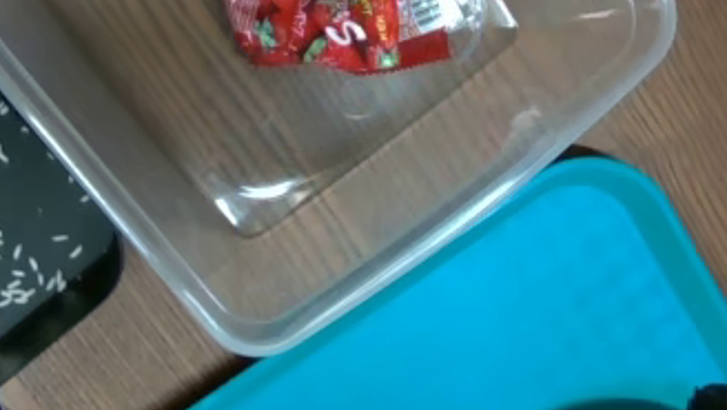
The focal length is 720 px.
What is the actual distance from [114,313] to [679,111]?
0.923 feet

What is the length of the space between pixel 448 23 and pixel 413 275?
11.5 centimetres

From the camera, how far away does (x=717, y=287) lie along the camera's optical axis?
1.174ft

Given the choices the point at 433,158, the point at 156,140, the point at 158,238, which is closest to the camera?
the point at 158,238

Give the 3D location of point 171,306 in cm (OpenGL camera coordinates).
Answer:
(-8.5, -4.5, -32.1)

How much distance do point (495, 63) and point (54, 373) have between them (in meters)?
0.24

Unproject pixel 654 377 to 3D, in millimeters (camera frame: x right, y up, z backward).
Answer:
(147, -87, -374)

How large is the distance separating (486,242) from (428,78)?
0.08 m

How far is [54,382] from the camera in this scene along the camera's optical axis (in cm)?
31.8

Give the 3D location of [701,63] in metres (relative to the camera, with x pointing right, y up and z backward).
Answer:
(0.164, 0.069, -0.348)

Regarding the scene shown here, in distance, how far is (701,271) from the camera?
0.35 metres

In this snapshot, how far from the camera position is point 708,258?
370 mm

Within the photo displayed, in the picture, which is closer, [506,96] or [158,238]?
[158,238]

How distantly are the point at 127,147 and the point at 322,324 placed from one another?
0.11 m

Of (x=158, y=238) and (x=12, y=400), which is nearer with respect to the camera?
(x=158, y=238)

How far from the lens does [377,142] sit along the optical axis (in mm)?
325

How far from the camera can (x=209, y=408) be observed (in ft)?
1.07

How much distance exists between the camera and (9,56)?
0.20m

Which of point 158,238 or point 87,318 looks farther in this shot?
point 87,318

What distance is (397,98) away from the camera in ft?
1.06

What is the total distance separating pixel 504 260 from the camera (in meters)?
0.34

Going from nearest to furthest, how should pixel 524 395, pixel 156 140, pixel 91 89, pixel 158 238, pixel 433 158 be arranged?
pixel 158 238 → pixel 91 89 → pixel 156 140 → pixel 433 158 → pixel 524 395

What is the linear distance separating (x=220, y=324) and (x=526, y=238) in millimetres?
170
